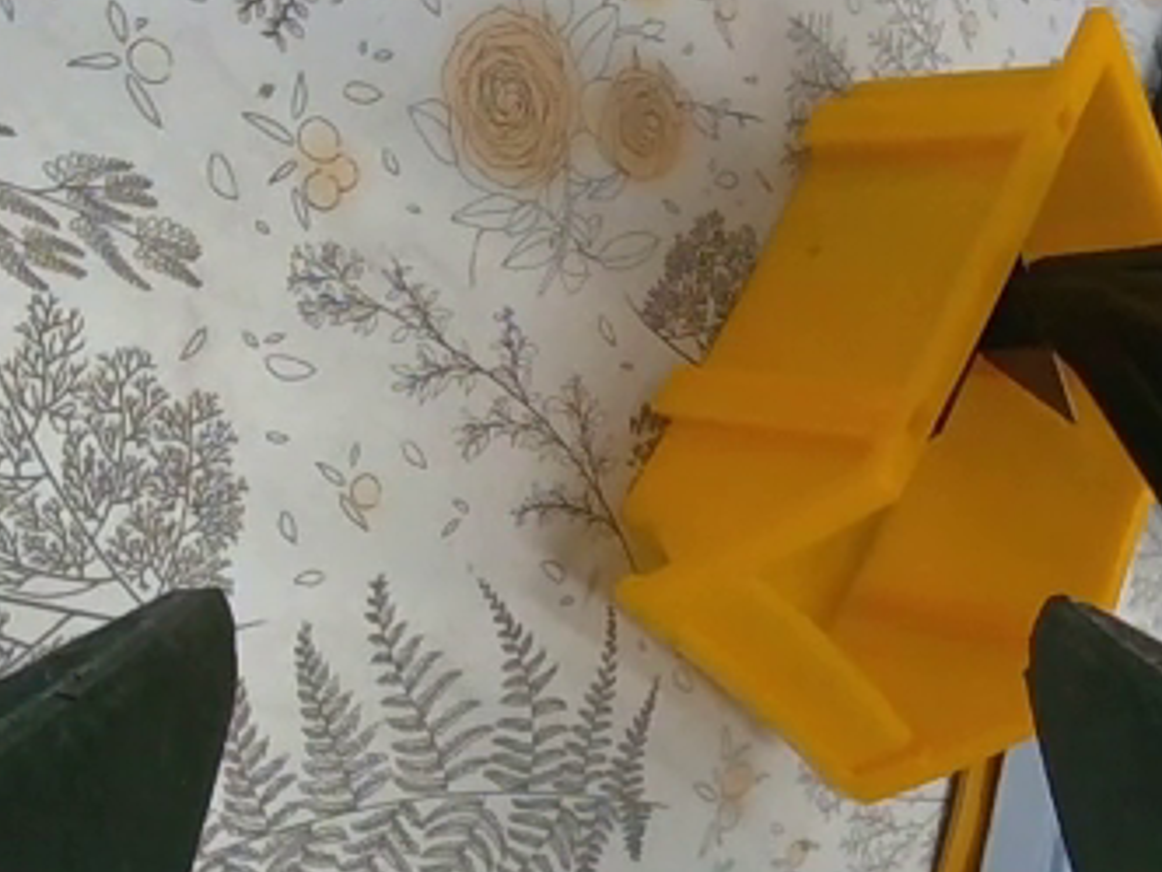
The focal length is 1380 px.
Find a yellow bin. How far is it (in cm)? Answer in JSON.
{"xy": [855, 562], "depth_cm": 41.7}
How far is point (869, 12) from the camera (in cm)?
39.4
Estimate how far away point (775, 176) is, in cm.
37.2
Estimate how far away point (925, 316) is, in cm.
30.8
